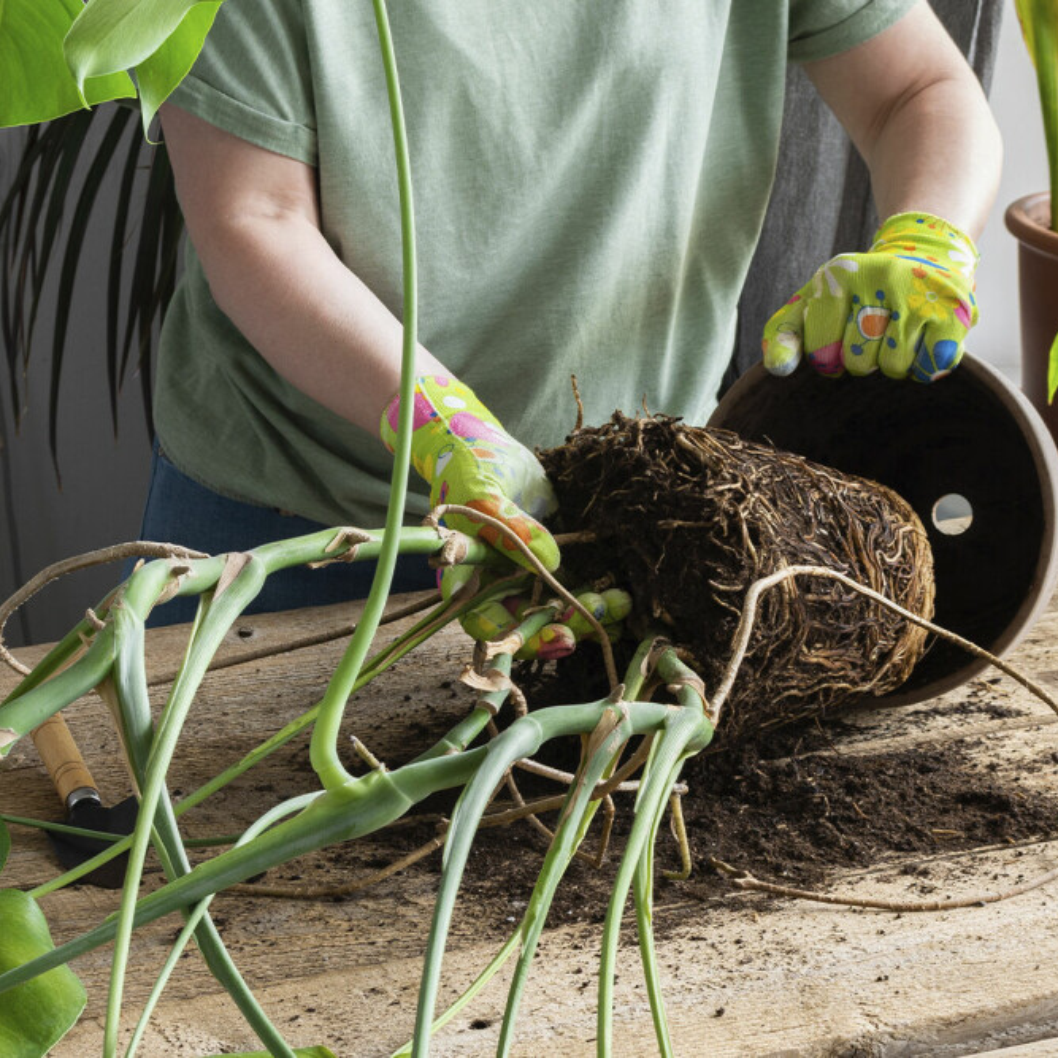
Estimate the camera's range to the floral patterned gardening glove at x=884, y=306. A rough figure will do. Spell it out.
nine hundred sixteen millimetres
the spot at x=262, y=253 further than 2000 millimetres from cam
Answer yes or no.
no
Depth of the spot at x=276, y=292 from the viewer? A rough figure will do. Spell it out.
nine hundred eighty-three millimetres
